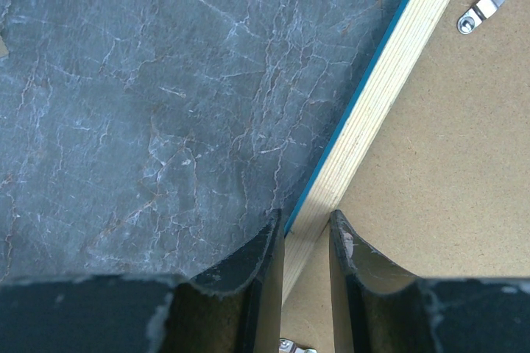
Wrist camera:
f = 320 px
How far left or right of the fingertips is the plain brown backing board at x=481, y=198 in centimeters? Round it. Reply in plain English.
8 centimetres right to line up with the plain brown backing board at x=481, y=198.

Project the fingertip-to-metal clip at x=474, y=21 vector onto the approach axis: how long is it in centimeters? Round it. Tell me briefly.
5 centimetres ahead.

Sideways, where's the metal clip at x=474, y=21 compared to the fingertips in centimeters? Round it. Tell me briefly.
Estimate: 7 centimetres right.

